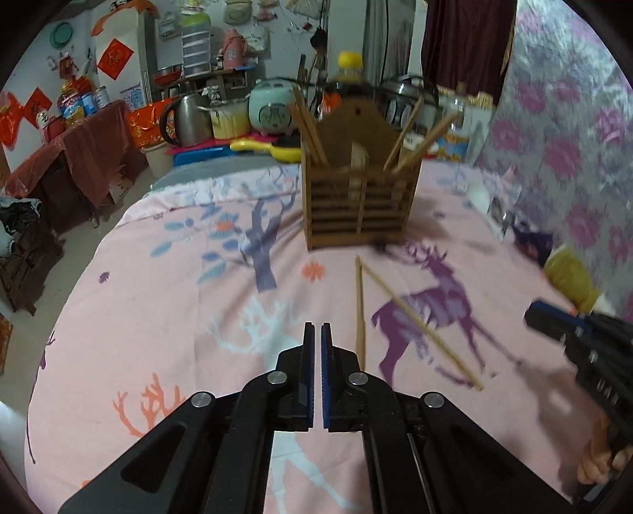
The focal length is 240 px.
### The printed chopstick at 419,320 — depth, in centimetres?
It's 24.9 cm away.

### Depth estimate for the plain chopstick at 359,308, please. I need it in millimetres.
I'd estimate 261 mm.

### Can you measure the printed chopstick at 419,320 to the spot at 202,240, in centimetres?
About 31.7 cm.

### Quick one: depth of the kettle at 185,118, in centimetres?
I'd estimate 69.8 cm.

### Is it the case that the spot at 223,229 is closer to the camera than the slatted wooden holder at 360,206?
No.

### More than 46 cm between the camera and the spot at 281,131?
Yes.

